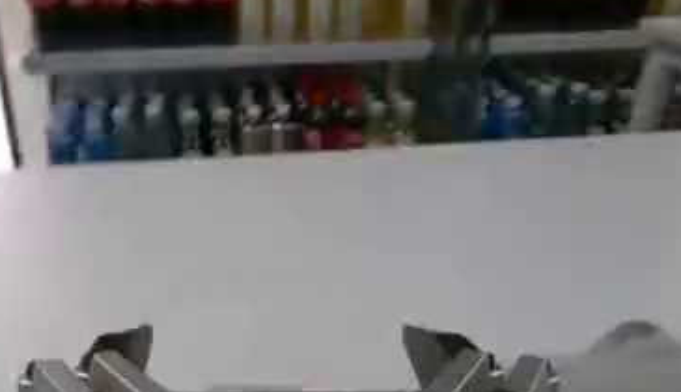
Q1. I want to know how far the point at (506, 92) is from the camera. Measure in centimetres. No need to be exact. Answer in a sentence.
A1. The picture puts the point at (506, 92) at a depth of 159 cm.

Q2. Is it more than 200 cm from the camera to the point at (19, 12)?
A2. Nope

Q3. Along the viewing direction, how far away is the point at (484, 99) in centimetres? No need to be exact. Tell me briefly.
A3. The point at (484, 99) sits 155 cm from the camera.

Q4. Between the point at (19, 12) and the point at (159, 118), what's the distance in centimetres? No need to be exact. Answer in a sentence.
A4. The vector from the point at (19, 12) to the point at (159, 118) has a length of 39 cm.

